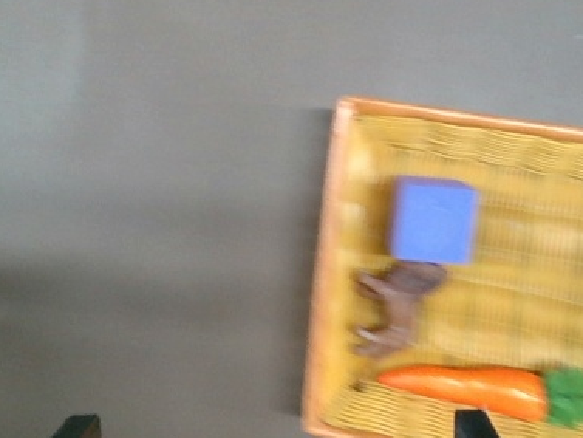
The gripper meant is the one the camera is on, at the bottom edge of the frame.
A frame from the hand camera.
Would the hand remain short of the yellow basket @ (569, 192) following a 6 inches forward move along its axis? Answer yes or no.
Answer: yes
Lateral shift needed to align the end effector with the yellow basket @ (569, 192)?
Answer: 9.4 inches right
